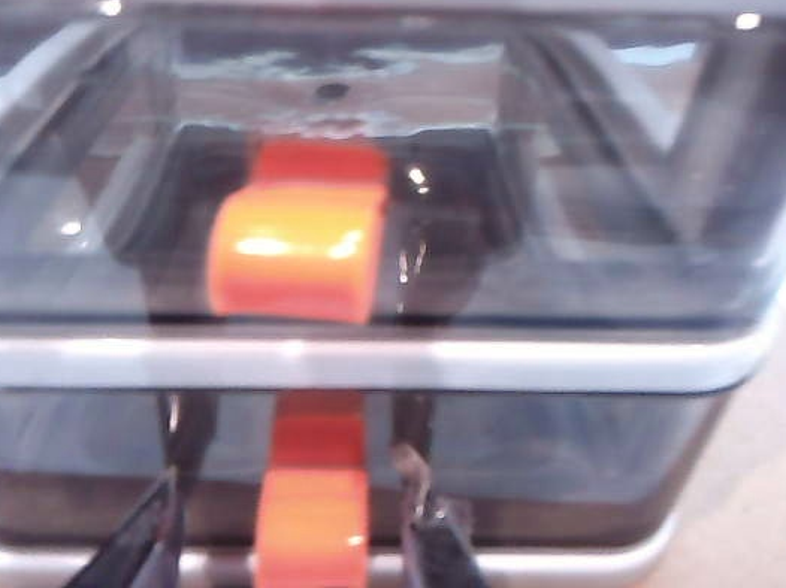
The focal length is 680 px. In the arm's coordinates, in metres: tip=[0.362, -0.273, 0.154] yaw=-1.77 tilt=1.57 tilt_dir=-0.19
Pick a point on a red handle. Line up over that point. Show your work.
Red handle: pixel (313, 530)
Going straight down, the gripper lands at: (294, 503)
Offset right in the picture ~ 0.003 m
Offset up in the picture ~ -0.003 m
Picture right, in the arm's axes = (cos(yaw), sin(yaw)) = (cos(-1.77), sin(-1.77)) = (-0.198, -0.980)
Picture up, in the arm's axes = (-sin(yaw), cos(yaw)) = (0.980, -0.198)
Move = offset right * picture right + offset up * picture up = 0.003 * (-0.198, -0.980) + (-0.003) * (0.980, -0.198) = (-0.004, -0.002) m
Target = tip + move = (0.362, -0.273) + (-0.004, -0.002) = (0.358, -0.275) m
Length of the move = sqrt((-0.004)**2 + (-0.002)**2) = 0.004 m
Lined up to begin with (within 0.02 m)? 0.004 < 0.02, so yes
